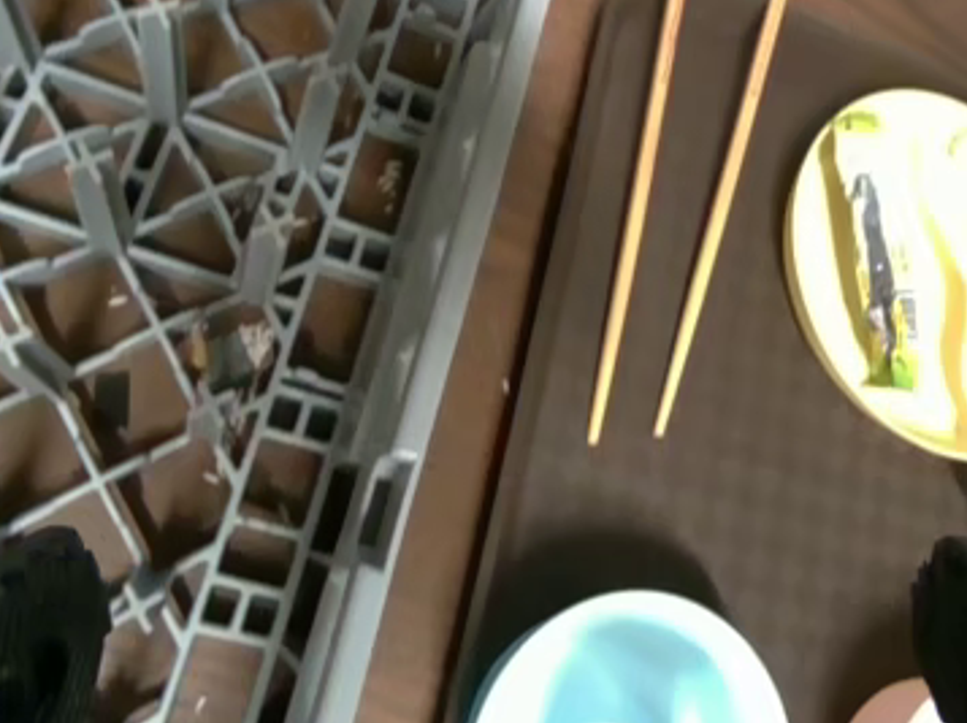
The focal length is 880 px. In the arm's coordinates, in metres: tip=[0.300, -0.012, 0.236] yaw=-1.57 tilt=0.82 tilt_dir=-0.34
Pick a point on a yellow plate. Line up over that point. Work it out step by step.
Yellow plate: pixel (925, 415)
Spot straight below the gripper: (275, 552)
Offset right in the image ≈ 0.294 m
Offset up in the image ≈ 0.063 m
Image right, in the arm's axes = (cos(yaw), sin(yaw)) = (cos(-1.57), sin(-1.57)) = (0.001, -1.000)
Image up, in the arm's axes = (-sin(yaw), cos(yaw)) = (1.000, 0.001)
Move = offset right · image right + offset up · image up = 0.294 · (0.001, -1.000) + 0.063 · (1.000, 0.001) = (0.063, -0.294) m
New position = tip + move = (0.300, -0.012) + (0.063, -0.294) = (0.363, -0.306) m
Distance to move = √(0.063² + (-0.294)²) = 0.301 m
Lined up already (within 0.02 m)? 0.301 ≥ 0.02, so no
